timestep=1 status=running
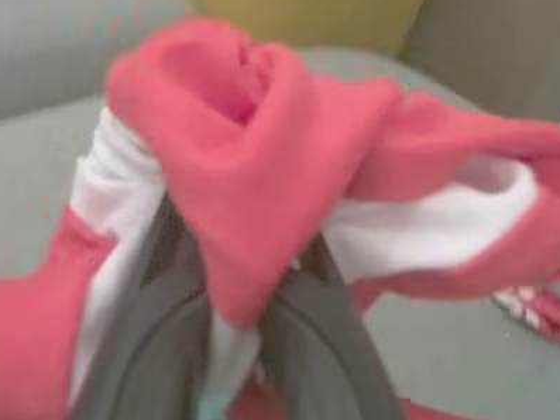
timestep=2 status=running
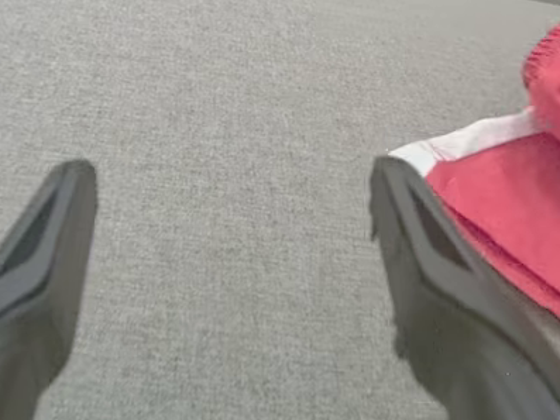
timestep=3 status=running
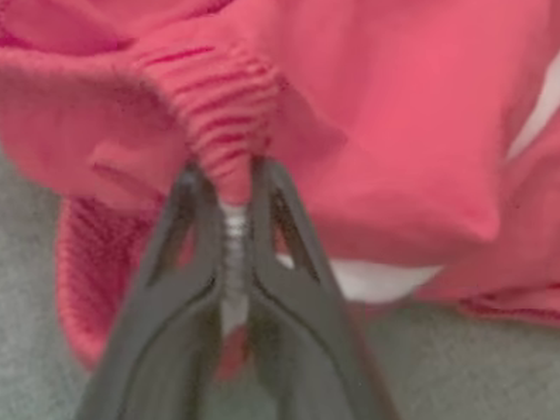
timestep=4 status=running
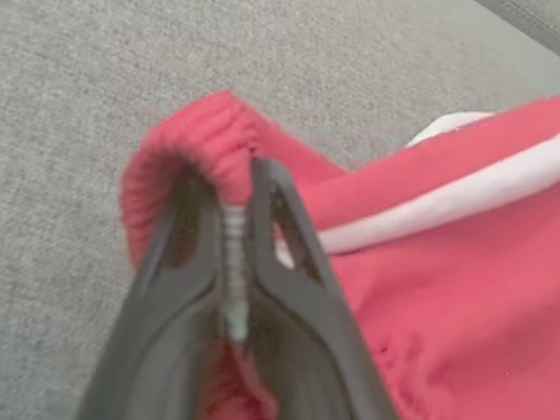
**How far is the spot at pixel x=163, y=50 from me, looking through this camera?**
The depth is 18 cm.

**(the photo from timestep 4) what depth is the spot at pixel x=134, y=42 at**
The spot at pixel x=134, y=42 sits about 17 cm away.

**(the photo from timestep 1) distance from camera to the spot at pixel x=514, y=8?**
Somewhere near 84 cm.

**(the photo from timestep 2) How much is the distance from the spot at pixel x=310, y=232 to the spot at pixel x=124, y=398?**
Close to 9 cm.

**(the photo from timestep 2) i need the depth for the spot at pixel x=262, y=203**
About 24 cm from the camera.

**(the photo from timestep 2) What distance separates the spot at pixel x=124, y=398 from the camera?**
Approximately 18 cm.

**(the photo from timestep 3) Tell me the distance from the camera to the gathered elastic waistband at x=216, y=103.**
Estimated at 10 cm.

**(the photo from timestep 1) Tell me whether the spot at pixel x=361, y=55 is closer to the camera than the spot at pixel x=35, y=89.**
No

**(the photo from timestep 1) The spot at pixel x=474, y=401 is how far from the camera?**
Close to 36 cm.

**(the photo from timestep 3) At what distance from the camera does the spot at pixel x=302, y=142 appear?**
Somewhere near 12 cm.

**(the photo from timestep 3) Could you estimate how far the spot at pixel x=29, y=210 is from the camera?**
Looks like 15 cm.

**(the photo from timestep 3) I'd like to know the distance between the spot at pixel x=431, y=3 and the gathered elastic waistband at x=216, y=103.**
It comes to 8 cm.

